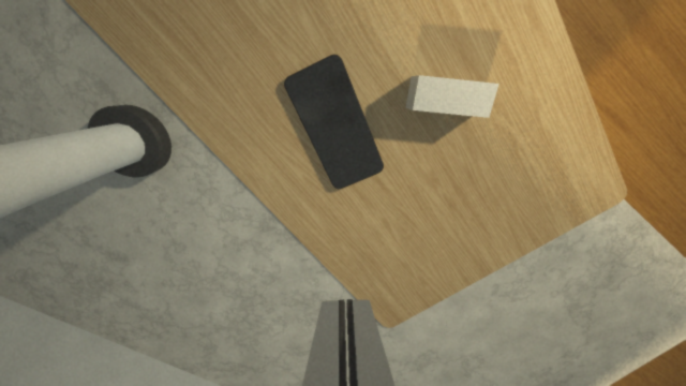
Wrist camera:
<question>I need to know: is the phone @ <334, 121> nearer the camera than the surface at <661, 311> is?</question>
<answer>yes</answer>
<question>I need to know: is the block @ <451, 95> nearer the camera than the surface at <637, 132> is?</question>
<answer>yes</answer>
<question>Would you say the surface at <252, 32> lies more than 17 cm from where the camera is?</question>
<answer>yes</answer>
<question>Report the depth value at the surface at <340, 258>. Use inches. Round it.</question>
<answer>17 in</answer>
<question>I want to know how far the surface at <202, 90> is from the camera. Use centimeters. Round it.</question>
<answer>33 cm</answer>
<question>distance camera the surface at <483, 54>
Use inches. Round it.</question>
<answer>12 in</answer>
